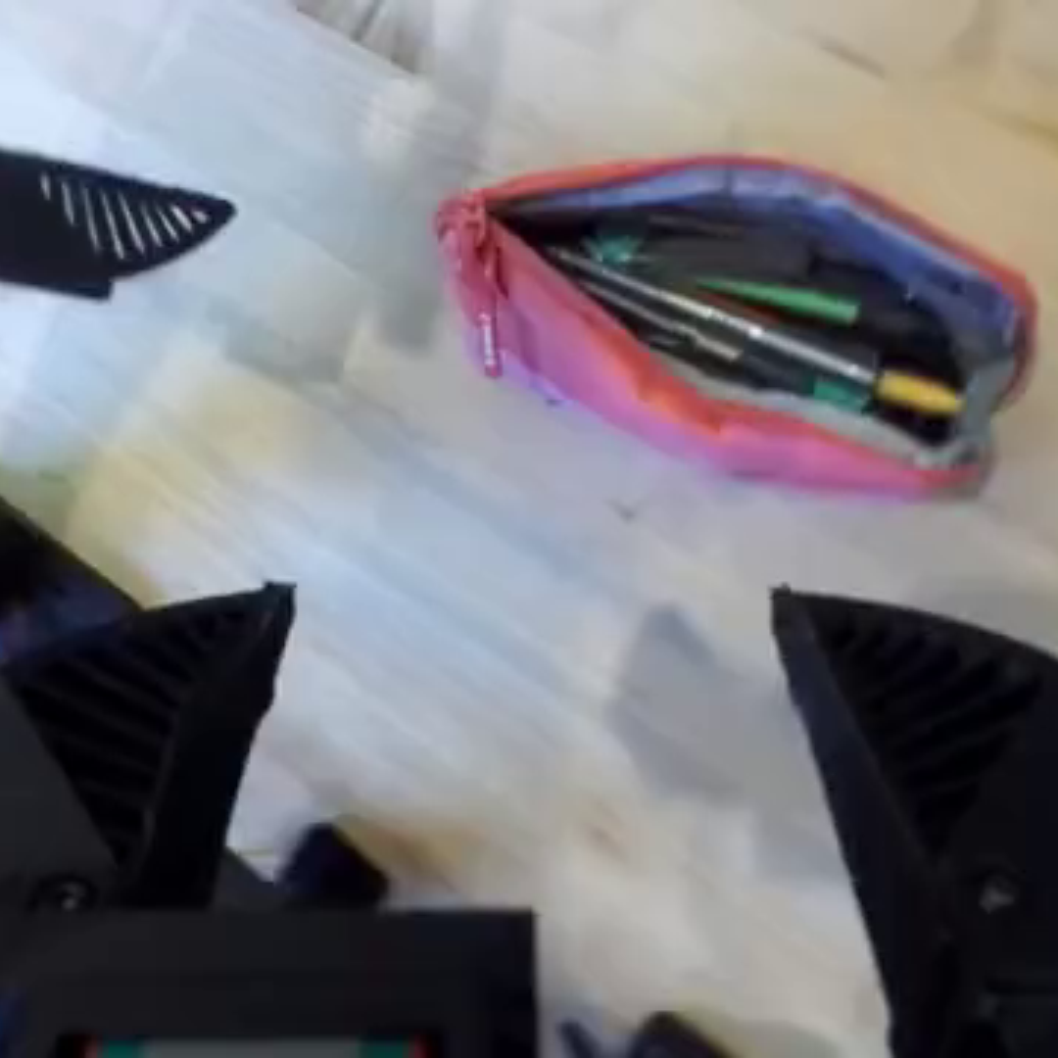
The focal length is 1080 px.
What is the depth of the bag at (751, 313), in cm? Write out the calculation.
True span: about 21.9 cm
Edge pixels: (443, 205), (1004, 402)
Span in the image = sqrt((1004 - 443)^2 + (402 - 205)^2) = 595 px
Distance = focal length * true span / span in the image = 1080 * 21.9 / 595 = 39.8 cm
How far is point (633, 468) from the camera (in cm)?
46.4
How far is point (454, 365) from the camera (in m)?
0.490
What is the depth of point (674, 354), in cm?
42.4
